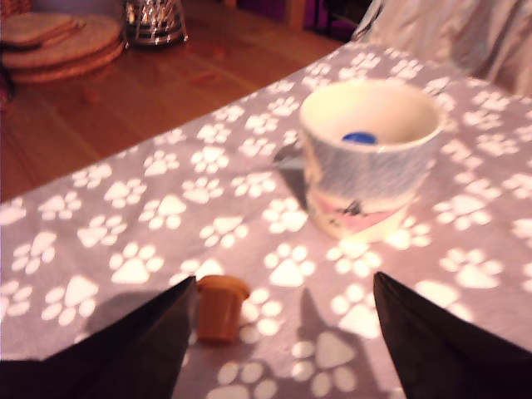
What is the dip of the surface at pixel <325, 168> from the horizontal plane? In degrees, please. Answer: 84
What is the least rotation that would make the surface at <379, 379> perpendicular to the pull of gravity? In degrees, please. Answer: 0
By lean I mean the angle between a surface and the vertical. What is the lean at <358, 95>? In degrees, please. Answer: 16
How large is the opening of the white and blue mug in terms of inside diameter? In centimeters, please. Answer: 7.7
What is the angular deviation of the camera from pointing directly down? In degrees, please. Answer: 49
